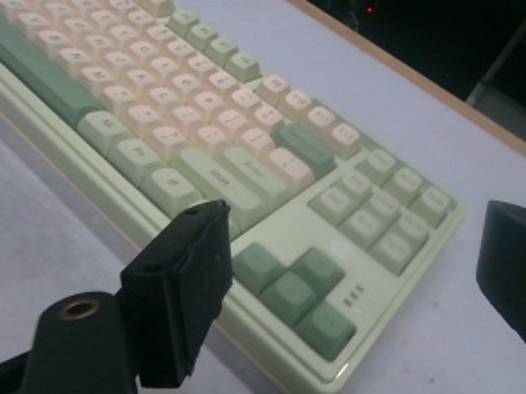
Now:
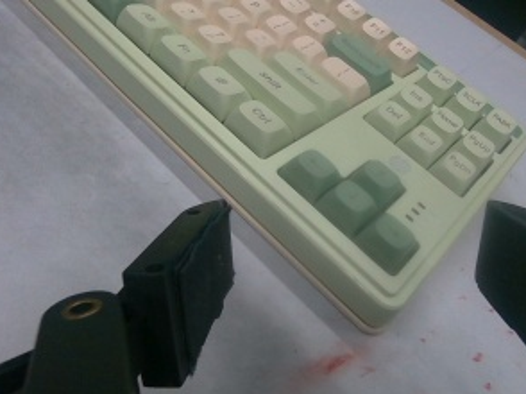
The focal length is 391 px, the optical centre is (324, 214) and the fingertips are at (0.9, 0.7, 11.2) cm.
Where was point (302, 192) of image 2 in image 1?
[247, 285]
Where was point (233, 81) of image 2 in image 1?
[184, 181]
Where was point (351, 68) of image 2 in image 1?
[296, 158]
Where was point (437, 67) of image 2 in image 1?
[378, 149]
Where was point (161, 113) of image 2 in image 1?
[117, 214]
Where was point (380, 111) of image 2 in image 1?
[322, 198]
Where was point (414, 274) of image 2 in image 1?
[350, 359]
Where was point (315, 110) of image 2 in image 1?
[261, 203]
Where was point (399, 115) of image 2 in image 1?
[340, 201]
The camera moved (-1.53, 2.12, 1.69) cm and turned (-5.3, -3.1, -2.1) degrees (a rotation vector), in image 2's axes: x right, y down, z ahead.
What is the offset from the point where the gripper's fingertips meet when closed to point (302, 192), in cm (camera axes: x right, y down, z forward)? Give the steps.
In image 1: (247, 285)
Lens distortion: small
With the camera's turn undone = (247, 285) rotated by (5.3, 3.1, 2.1) degrees = (268, 245)
Parallax in y = 245 - 192 = 53 px
Pixels from centre = 245 - 214 = 31 px
Depth = (focal length * move down - pixels from centre * move ahead) / parallax = (391 * 2.12 - 31 * 1.69) / 53 = (828.92 - 52.39) / 53 = 776.53 / 53 = 14.7 cm
Right of the camera = (x - centre x) * depth / focal length = (302 - 324) * 14.7 / 391 = -0.8 cm
Down from the camera = (y - centre y) * depth / focal length = (192 - 214) * 14.7 / 391 = -0.8 cm
Offset = (right, down, depth) - fingertips = (-0.8, -0.8, 14.7) - (0.9, 0.7, 11.2) = (-1.7, -1.5, 3.5) cm
Between the fingers? no
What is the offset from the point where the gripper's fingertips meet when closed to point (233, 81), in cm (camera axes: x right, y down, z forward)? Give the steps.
In image 1: (184, 181)
Lens distortion: small
With the camera's turn undone = (184, 181) rotated by (5.3, 3.1, 2.1) degrees = (208, 140)
Parallax in y = 140 - 81 = 59 px
Pixels from centre = 140 - 214 = -74 px
Depth = (focal length * move down - pixels from centre * move ahead) / parallax = (391 * 2.12 - (-74) * 1.69) / 59 = (828.92 - (-125.06)) / 59 = 953.98 / 59 = 16.2 cm
Right of the camera = (x - centre x) * depth / focal length = (233 - 324) * 16.2 / 391 = -3.8 cm
Down from the camera = (y - centre y) * depth / focal length = (81 - 214) * 16.2 / 391 = -5.5 cm
Offset = (right, down, depth) - fingertips = (-3.8, -5.5, 16.2) - (0.9, 0.7, 11.2) = (-4.7, -6.2, 5.0) cm
Between the fingers? no
